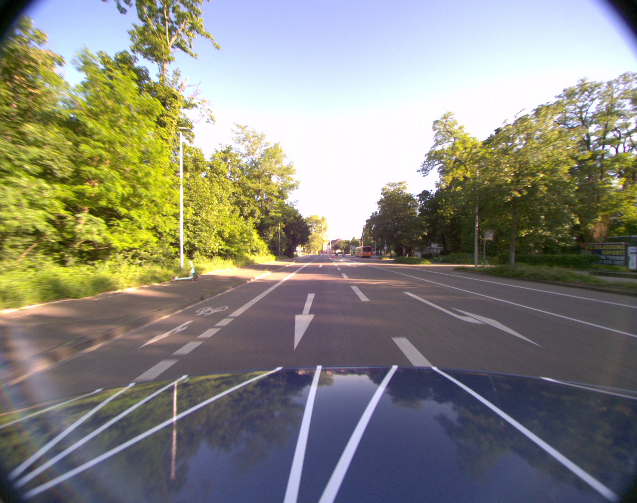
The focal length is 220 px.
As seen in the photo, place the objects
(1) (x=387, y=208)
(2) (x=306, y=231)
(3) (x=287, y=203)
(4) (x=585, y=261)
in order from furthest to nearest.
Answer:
(2) (x=306, y=231) → (3) (x=287, y=203) → (1) (x=387, y=208) → (4) (x=585, y=261)

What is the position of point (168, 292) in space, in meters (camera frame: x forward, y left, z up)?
(9.12, 6.17, -1.56)

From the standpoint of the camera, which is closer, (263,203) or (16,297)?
(16,297)

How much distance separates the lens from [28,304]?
19.5ft

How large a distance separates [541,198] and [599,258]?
17.4 metres

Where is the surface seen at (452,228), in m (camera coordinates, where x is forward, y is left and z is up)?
(38.83, -23.02, 4.42)

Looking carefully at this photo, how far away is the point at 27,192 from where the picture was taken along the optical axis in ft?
24.9

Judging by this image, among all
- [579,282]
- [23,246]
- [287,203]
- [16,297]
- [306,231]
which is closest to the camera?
[16,297]

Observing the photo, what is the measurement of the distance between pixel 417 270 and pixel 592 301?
12580 millimetres

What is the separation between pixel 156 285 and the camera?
397 inches

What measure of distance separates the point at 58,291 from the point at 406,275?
15.8 metres

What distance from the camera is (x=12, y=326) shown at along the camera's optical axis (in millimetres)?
4870

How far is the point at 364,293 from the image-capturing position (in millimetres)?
8893

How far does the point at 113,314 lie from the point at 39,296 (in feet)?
7.60

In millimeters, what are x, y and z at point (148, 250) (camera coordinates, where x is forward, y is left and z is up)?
(10996, 8424, 166)

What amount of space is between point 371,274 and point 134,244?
1334 centimetres

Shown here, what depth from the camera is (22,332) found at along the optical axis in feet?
15.0

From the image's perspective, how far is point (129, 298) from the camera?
25.8 ft

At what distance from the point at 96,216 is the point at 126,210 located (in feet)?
5.94

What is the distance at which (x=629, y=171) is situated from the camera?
2926 cm

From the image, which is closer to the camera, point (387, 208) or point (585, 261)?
point (585, 261)

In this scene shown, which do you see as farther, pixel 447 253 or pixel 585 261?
pixel 447 253

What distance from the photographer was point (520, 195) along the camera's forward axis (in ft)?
46.3
